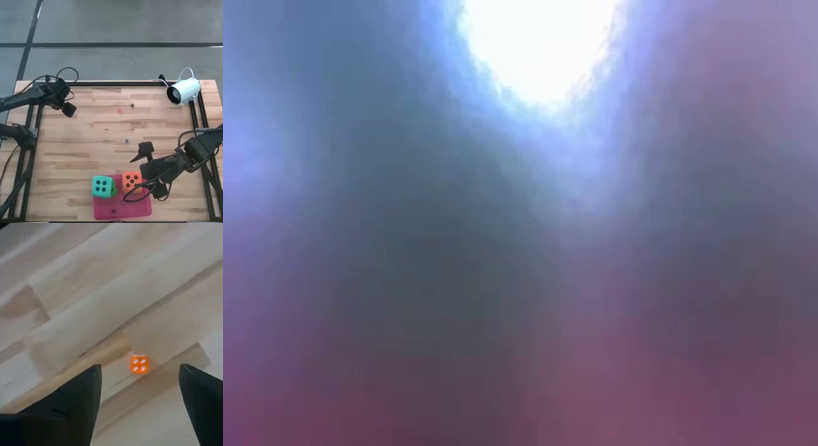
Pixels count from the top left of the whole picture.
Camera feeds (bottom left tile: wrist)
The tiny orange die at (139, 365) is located 57 mm from the end effector's fingertips.
